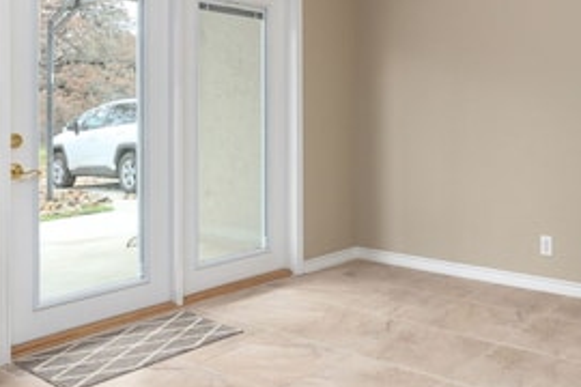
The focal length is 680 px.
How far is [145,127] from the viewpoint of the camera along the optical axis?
3.87 metres

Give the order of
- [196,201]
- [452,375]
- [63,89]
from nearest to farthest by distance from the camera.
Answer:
1. [452,375]
2. [63,89]
3. [196,201]

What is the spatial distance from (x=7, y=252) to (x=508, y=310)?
2.54m

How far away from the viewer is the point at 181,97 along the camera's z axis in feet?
13.0

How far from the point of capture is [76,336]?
3696 mm

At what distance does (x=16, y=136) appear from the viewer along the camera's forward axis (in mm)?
3412

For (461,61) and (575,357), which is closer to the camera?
(575,357)

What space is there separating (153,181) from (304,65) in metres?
1.33

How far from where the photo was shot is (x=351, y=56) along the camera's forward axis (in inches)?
195

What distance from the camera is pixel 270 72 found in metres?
4.56

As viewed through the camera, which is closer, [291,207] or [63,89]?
[63,89]

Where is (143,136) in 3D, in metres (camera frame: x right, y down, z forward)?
(-0.78, -0.33, 3.88)

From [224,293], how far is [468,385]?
73.3 inches

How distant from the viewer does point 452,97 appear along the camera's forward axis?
174 inches

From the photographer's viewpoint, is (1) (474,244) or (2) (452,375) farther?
(1) (474,244)

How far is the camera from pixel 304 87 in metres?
4.65

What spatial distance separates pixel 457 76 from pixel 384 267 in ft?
4.78

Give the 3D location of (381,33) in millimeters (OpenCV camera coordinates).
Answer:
(667, -1168, 4793)

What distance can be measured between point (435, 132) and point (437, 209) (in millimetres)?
533

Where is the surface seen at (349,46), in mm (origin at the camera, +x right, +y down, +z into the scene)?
(444, -1096, 4931)

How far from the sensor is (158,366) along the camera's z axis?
10.7 ft

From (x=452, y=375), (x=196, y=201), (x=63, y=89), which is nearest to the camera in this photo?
(x=452, y=375)

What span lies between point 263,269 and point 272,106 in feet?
3.56
